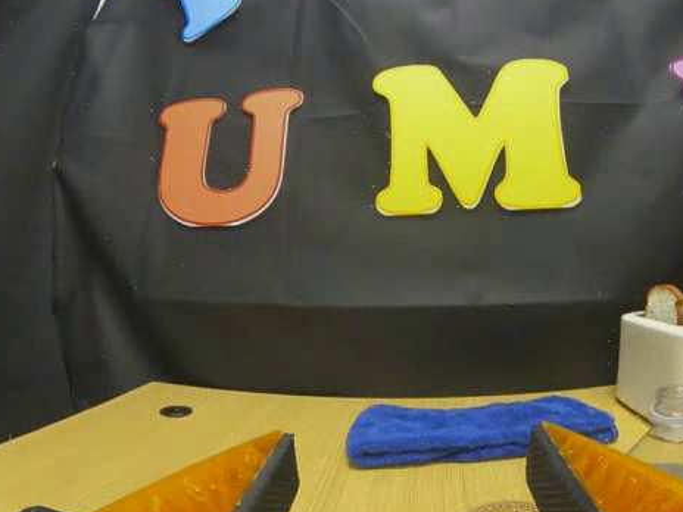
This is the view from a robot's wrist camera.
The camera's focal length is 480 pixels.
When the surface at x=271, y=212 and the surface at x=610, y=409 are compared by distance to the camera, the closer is the surface at x=610, y=409.
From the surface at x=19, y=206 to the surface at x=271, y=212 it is 21.5 in.
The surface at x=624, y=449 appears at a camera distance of 16.9 in.
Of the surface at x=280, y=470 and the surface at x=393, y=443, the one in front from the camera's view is the surface at x=280, y=470.
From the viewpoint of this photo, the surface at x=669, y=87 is 24.4 in away.
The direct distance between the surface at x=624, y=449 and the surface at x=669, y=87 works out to 26.4 in.
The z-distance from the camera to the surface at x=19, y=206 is 31.6 in.
